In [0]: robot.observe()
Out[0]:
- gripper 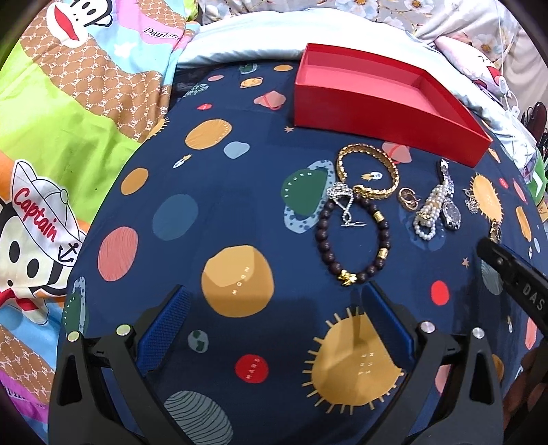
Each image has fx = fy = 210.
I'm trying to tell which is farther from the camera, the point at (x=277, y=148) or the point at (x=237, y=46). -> Probably the point at (x=237, y=46).
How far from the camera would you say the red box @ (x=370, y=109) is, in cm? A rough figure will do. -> I'd say 16 cm.
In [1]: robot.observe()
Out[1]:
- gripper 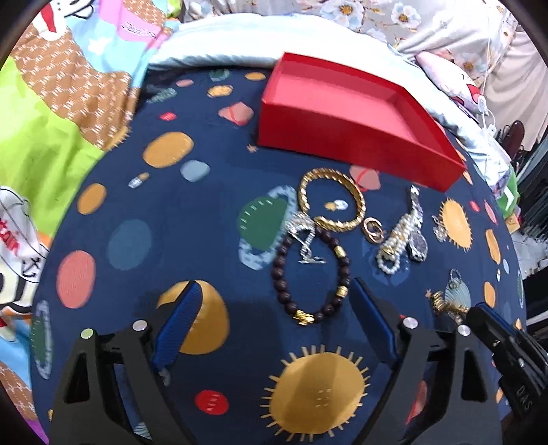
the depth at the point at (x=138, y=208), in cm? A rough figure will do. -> 15 cm or so.
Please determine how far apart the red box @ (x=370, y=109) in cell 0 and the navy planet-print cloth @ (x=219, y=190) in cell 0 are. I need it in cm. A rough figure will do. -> approx 16 cm
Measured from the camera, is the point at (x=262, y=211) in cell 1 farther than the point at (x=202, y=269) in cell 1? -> yes
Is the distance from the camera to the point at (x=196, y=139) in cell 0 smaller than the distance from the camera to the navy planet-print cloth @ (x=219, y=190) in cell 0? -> no
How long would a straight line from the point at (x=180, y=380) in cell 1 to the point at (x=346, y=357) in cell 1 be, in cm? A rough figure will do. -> I get 10 cm.
